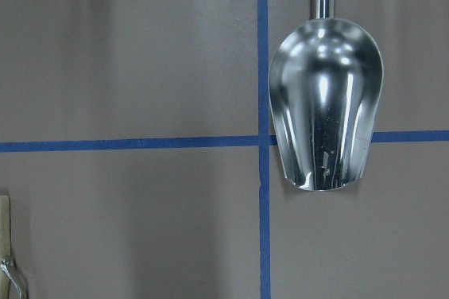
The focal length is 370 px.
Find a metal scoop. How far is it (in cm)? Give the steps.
Location: (324, 102)
Endpoints: (269, 95), (380, 95)
Span in the image = 380 - 269 = 111 px
Actual span: about 9.5 cm
Depth = focal length * actual span / span in the image = 370 * 9.5 / 111 = 31.7 cm
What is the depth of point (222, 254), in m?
0.36
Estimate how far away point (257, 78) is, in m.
0.36
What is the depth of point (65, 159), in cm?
37.3
